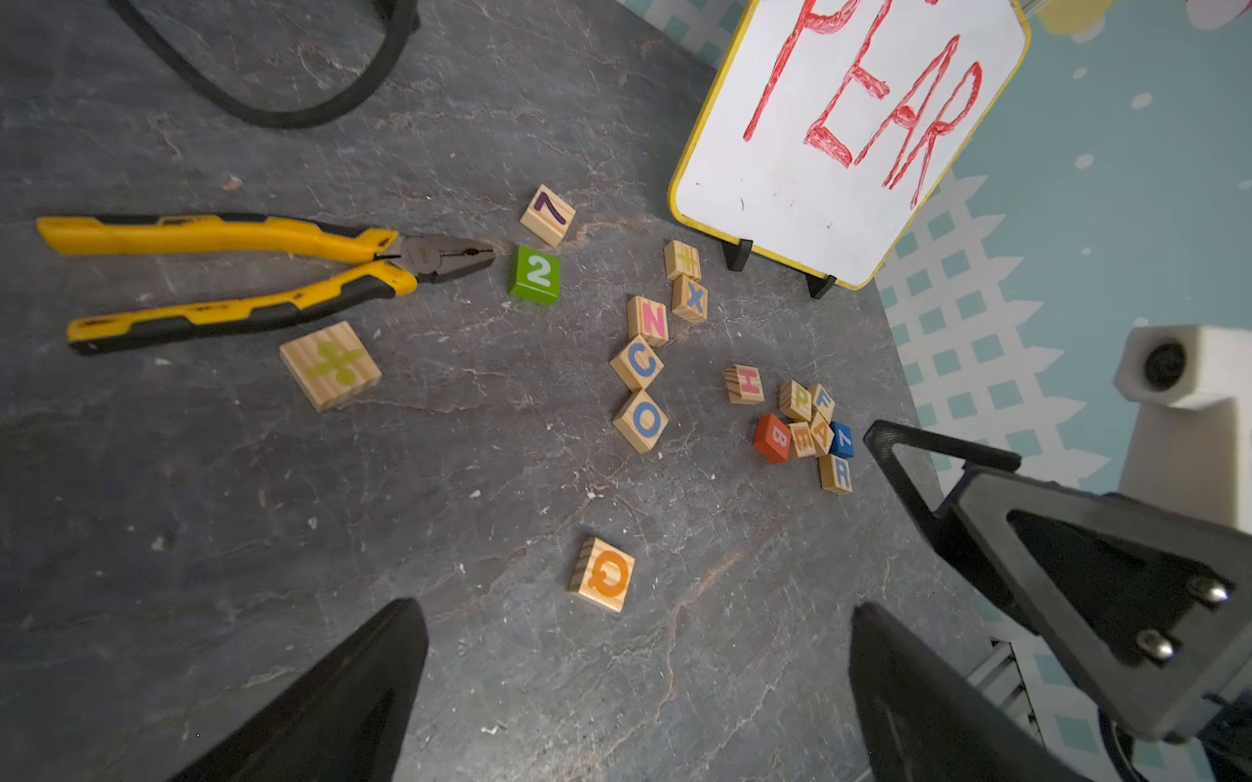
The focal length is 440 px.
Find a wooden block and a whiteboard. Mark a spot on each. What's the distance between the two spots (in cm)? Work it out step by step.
Wooden block: pixel (332, 367), depth ~ 20.3 cm
Whiteboard: pixel (854, 93), depth ~ 36.9 cm
Gap in the image plane ~ 39.5 cm
Depth gap = 36.9 - 20.3 = 16.6 cm
Distance = sqrt(gap in the image plane**2 + depth gap**2) = sqrt(39.5**2 + 16.6**2) = 42.8 cm
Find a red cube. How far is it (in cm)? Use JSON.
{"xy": [771, 441], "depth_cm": 37.4}
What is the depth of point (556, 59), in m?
0.389
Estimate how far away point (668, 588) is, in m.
0.287
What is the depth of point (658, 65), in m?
0.490
